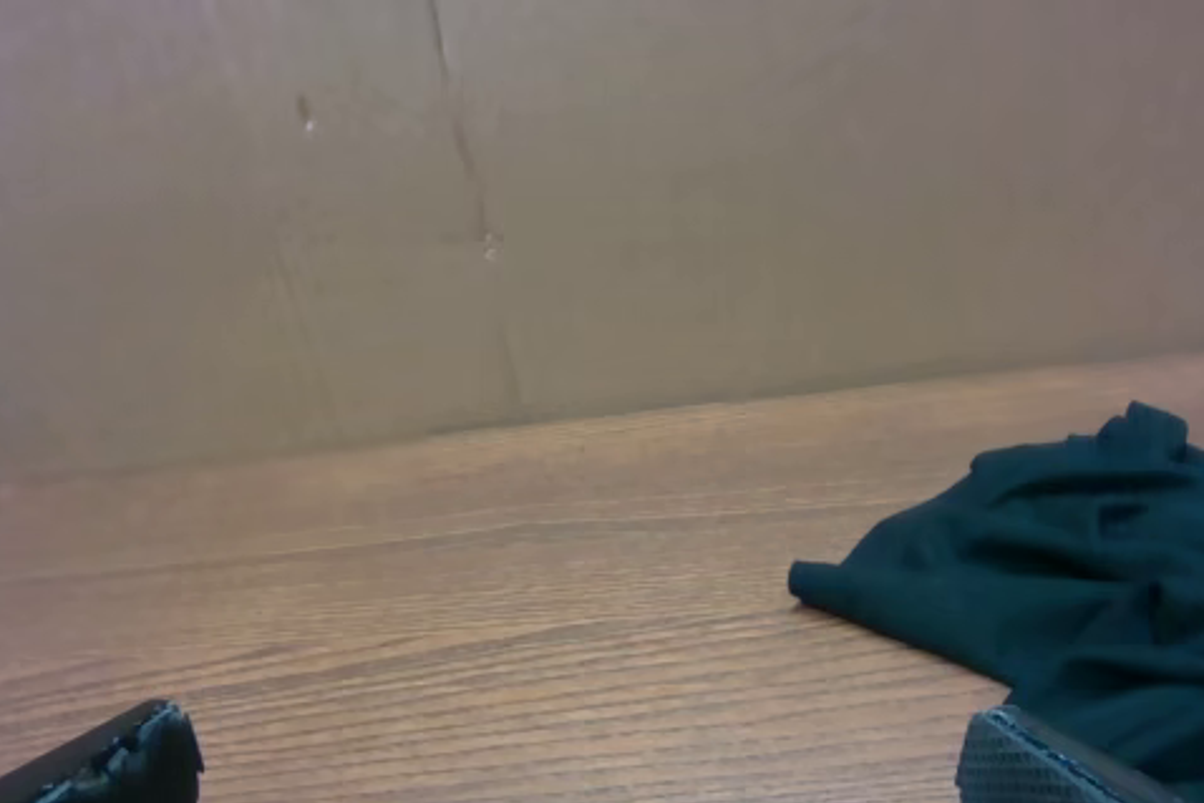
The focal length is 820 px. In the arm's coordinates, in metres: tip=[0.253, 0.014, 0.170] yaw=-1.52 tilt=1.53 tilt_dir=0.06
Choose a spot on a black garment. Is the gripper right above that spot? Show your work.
Black garment: at (1134, 575)
Where the gripper would land: below the picture
Error right in the picture ≈ 0.214 m
Error up in the picture ≈ 0.217 m
Picture right, in the arm's axes = (cos(yaw), sin(yaw)) = (cos(-1.52), sin(-1.52)) = (0.051, -0.999)
Picture up, in the arm's axes = (-sin(yaw), cos(yaw)) = (0.999, 0.051)
Move = error right · picture right + error up · picture up = 0.214 · (0.051, -0.999) + 0.217 · (0.999, 0.051) = (0.228, -0.203) m
Target = tip + move = (0.253, 0.014) + (0.228, -0.203) = (0.481, -0.189) m
Distance to move = √(0.228² + (-0.203)²) = 0.305 m
Lined up (within 0.02 m)? 0.305 ≥ 0.02, so no
